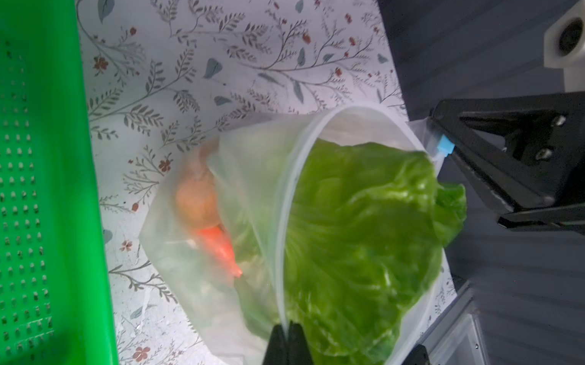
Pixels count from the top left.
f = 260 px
Taking depth into account, point [462, 359] and point [574, 34] are 60.5 centimetres apart.
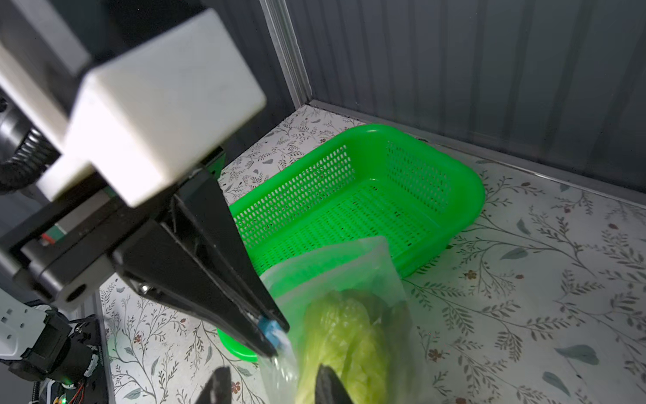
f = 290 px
Taking depth into account, point [563, 166] and point [497, 17] are 23.4 centimetres apart.
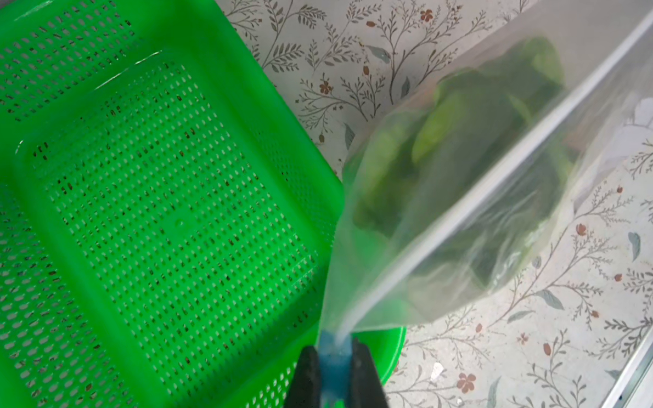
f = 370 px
Taking depth into account, point [386, 45] and point [168, 7] are 21.7 centimetres apart.
